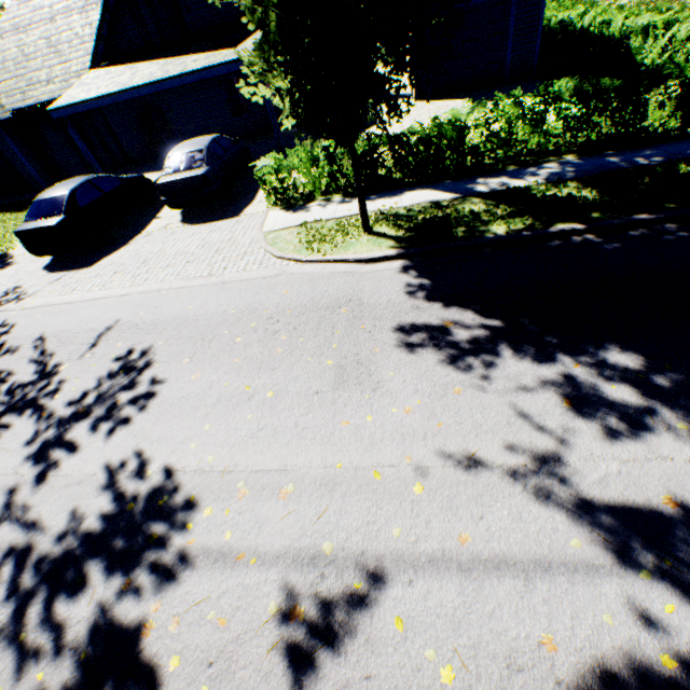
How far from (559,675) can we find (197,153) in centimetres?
1314

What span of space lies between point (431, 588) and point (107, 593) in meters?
3.26

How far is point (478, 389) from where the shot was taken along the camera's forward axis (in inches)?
172

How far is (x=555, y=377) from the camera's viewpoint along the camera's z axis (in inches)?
168

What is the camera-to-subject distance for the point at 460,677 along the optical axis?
2600mm

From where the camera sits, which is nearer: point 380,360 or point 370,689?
point 370,689

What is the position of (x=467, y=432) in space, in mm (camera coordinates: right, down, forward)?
(1411, 1013, 3979)

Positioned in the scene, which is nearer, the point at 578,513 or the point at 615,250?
the point at 578,513

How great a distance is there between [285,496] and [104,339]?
548 centimetres

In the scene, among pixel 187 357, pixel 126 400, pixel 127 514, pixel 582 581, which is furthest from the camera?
pixel 187 357

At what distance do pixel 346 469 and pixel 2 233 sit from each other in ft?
59.6

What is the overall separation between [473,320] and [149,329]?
607 cm

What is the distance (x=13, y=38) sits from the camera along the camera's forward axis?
1797cm

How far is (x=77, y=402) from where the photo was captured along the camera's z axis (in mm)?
5727

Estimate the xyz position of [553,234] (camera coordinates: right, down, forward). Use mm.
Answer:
(3838, -2033, 6348)

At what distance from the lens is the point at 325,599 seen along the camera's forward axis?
312 cm

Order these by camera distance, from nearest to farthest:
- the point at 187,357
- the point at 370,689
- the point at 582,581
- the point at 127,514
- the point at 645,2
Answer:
the point at 370,689 → the point at 582,581 → the point at 127,514 → the point at 187,357 → the point at 645,2

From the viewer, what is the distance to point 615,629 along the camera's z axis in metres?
2.61

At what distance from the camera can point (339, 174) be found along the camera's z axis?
9453mm

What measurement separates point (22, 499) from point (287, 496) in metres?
3.71

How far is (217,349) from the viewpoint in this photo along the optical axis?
235 inches

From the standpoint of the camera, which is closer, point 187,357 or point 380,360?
point 380,360

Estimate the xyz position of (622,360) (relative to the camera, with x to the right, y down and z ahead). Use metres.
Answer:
(3.41, 0.19, 4.24)
